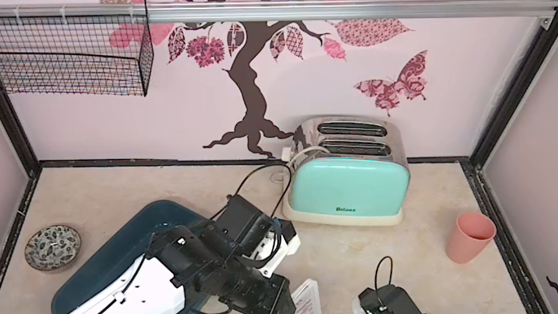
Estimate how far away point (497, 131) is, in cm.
118.1
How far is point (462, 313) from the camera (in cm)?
96.8
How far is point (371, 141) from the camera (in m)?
1.002
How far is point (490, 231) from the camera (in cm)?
98.0
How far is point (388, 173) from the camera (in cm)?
100.1
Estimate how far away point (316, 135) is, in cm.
106.3
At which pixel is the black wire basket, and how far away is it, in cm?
(32, 43), 96.3 cm
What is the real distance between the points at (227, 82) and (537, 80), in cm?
69.6
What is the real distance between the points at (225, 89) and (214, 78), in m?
0.034
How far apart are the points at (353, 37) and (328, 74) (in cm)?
10.1
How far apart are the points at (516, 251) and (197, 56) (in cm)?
87.7
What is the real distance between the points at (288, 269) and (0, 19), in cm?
77.6
